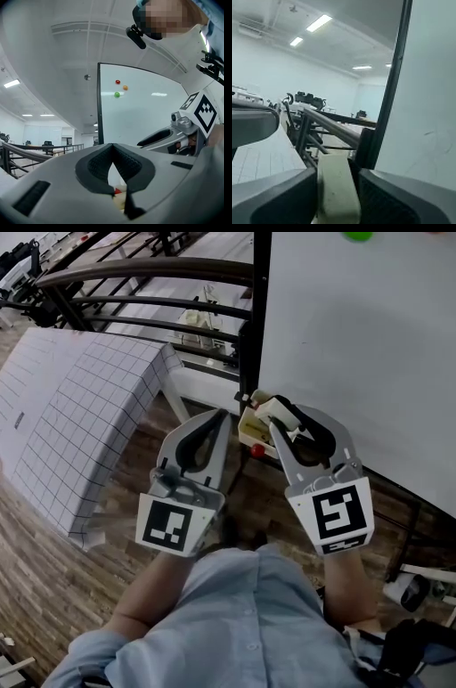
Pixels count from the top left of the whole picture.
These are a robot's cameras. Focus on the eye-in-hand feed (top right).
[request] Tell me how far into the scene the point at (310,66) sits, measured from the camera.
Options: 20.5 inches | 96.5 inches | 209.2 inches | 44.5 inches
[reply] 209.2 inches
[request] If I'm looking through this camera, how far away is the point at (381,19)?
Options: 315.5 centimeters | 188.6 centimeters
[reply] 188.6 centimeters
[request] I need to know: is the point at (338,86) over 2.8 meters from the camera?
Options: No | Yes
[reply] Yes
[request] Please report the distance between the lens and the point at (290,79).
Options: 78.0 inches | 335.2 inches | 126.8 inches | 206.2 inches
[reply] 206.2 inches
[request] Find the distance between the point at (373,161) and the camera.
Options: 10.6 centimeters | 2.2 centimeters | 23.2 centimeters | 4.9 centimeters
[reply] 23.2 centimeters
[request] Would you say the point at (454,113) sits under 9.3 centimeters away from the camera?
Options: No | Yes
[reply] No
